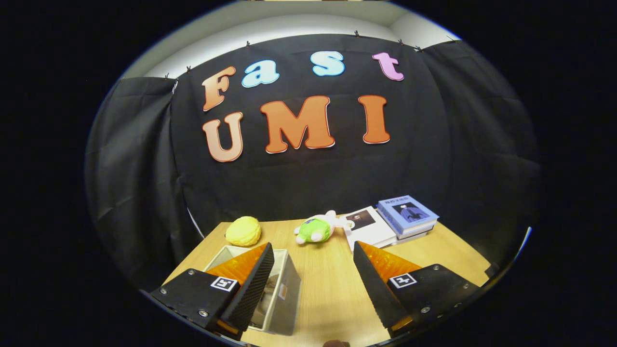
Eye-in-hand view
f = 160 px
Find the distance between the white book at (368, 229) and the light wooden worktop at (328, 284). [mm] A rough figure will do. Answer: Around 283 mm.
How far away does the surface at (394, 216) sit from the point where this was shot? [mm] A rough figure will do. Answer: Close to 517 mm.
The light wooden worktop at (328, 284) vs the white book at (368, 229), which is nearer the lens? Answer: The light wooden worktop is in front.
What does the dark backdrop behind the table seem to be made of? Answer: It seems to be made of black fabric, hung up like a curtain.
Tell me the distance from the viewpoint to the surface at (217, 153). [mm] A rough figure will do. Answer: Roughly 811 mm from the viewpoint.
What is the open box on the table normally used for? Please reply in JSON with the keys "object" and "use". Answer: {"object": "open box", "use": "holding and storing small items"}
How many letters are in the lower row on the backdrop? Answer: There are three letters in the lower row.
